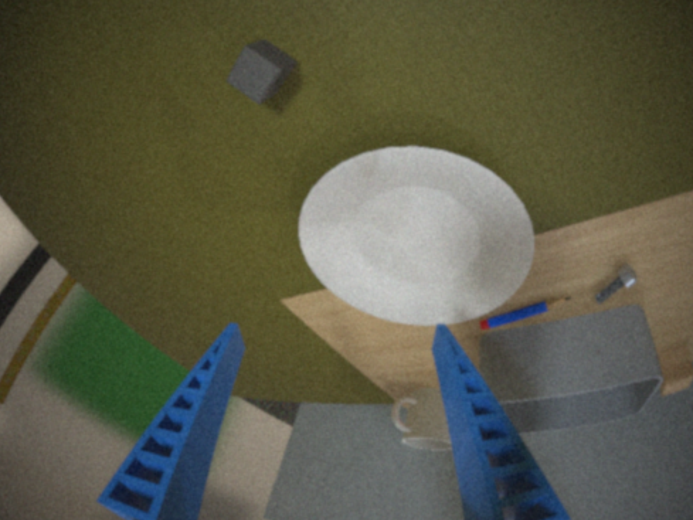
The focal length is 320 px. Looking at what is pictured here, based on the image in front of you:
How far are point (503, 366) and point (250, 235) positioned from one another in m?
0.266

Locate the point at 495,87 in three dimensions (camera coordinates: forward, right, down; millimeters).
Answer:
(141, 81, -95)

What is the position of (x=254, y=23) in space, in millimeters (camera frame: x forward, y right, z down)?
(144, -54, -139)

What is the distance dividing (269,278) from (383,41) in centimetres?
24.7

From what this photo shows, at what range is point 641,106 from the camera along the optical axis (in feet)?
0.366

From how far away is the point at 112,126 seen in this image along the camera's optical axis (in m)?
0.219

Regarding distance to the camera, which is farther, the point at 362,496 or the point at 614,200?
the point at 362,496

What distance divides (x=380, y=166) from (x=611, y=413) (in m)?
0.369

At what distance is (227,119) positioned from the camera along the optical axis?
7.78 inches

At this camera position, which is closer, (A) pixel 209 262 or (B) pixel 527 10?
(B) pixel 527 10

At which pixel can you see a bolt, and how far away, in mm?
(617, 282), 191 mm

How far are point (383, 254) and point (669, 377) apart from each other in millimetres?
393

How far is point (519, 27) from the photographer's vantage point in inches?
4.46

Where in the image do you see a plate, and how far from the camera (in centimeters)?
[417, 235], 22.7 centimeters

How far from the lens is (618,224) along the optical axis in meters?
0.169

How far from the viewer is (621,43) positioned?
93 millimetres

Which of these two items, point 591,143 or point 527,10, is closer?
point 527,10

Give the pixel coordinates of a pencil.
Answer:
(520, 313)

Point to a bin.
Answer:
(573,369)

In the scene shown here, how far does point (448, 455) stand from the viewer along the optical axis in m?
0.621

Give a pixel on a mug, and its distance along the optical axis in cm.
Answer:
(424,420), 39.1 cm

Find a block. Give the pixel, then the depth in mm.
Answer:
(261,70), 143 mm

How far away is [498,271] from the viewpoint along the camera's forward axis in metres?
0.218
